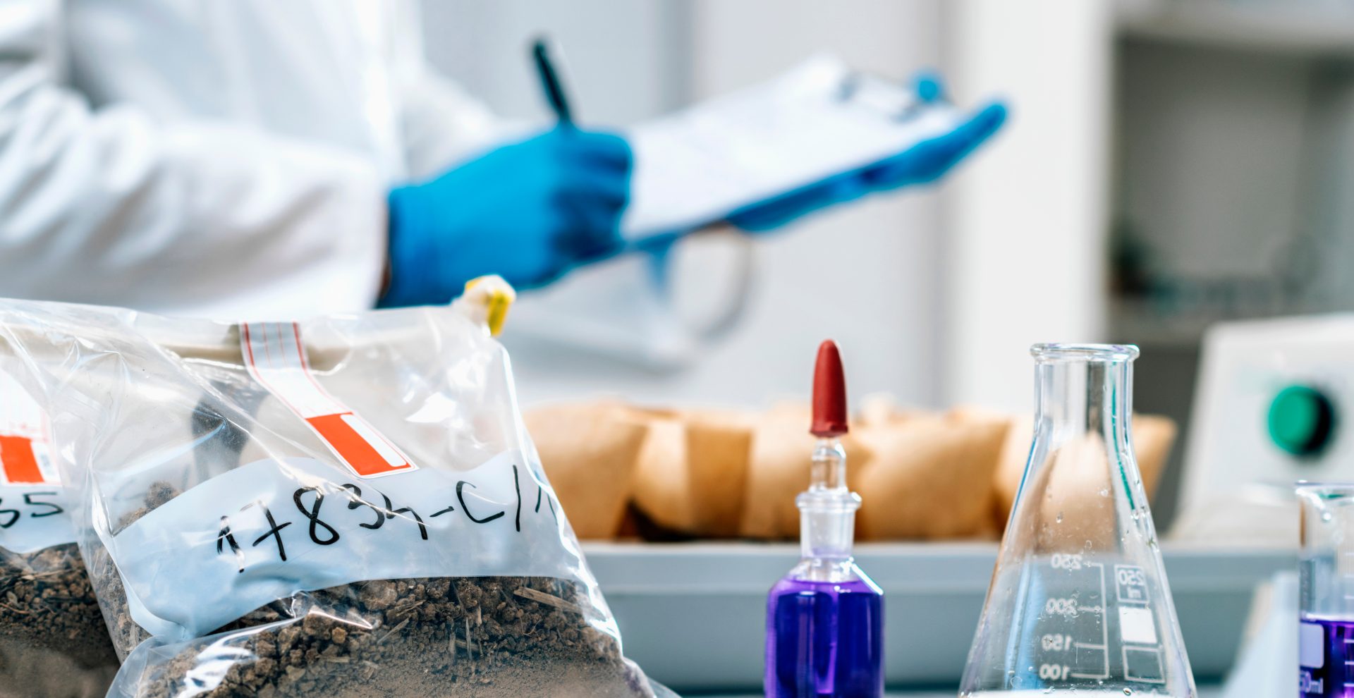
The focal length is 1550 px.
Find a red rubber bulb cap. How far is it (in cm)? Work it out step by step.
Location: (829, 393)
Edges: (829, 340), (829, 437)
Size in the image = 437 - 340 = 97 px
Actual size ≈ 4.2 cm
Distance = focal length * actual size / size in the image = 1550 * 4.2 / 97 = 67.1 cm
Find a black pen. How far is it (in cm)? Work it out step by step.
Location: (551, 82)
Edges: (537, 39), (568, 125)
Size in the image = sqrt((568 - 537)^2 + (125 - 39)^2) = 91 px
Actual size ≈ 6.1 cm
Distance = focal length * actual size / size in the image = 1550 * 6.1 / 91 = 103.9 cm
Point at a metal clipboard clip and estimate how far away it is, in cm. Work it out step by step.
Location: (883, 96)
Edges: (837, 85), (949, 103)
Size in the image = sqrt((949 - 837)^2 + (103 - 85)^2) = 113 px
Actual size ≈ 8.3 cm
Distance = focal length * actual size / size in the image = 1550 * 8.3 / 113 = 113.8 cm
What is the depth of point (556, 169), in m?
1.178
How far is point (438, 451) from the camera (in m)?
0.643
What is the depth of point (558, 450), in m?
0.806
